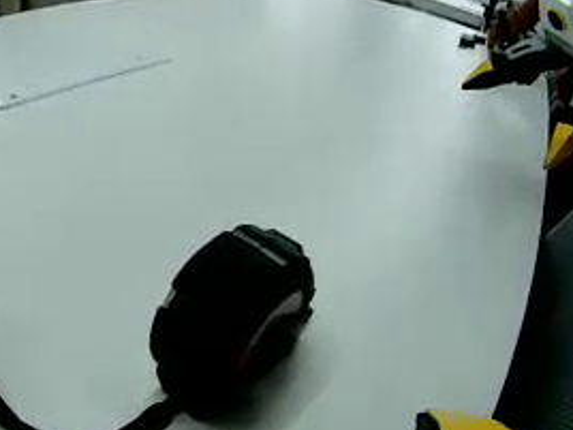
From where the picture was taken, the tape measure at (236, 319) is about 0.18 m away.
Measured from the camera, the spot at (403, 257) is 0.35 m away.
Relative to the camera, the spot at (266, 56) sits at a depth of 0.73 m.
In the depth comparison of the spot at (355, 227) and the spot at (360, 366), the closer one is the spot at (360, 366).
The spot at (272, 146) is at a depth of 0.46 m.
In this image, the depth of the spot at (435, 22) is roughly 1.48 m.
